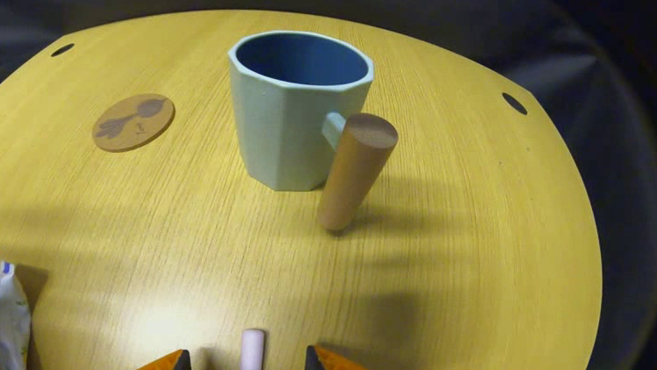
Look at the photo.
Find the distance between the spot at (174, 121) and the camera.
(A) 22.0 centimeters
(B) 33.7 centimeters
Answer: (A) 22.0 centimeters
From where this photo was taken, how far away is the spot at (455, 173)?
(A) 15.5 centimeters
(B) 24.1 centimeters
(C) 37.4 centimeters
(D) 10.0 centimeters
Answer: (B) 24.1 centimeters
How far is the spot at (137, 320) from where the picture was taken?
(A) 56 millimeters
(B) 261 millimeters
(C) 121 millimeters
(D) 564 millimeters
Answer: (C) 121 millimeters
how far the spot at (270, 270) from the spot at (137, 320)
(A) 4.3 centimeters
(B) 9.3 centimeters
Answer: (B) 9.3 centimeters
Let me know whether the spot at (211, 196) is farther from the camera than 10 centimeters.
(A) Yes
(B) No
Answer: (A) Yes
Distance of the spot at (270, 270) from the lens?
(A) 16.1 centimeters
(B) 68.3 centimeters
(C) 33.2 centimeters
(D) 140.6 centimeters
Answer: (A) 16.1 centimeters
